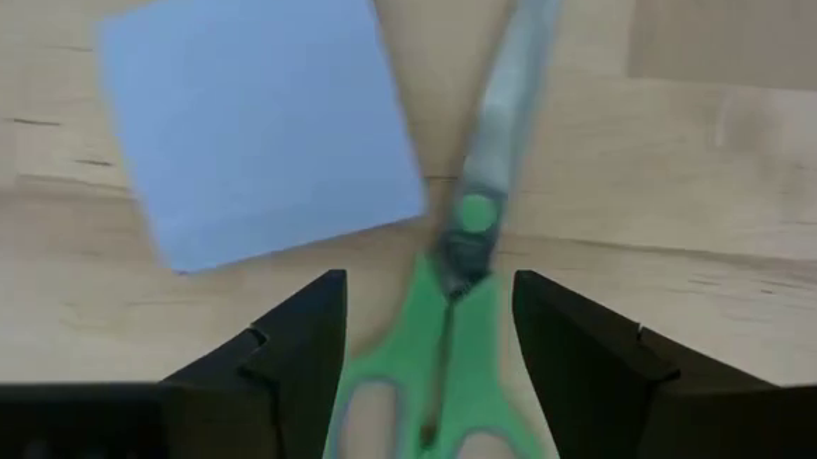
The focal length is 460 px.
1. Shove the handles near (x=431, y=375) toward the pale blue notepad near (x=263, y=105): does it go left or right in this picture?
left
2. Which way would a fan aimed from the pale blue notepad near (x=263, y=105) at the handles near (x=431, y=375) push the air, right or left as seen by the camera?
right
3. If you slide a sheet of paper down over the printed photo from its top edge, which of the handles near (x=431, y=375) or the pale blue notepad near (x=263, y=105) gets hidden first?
the pale blue notepad
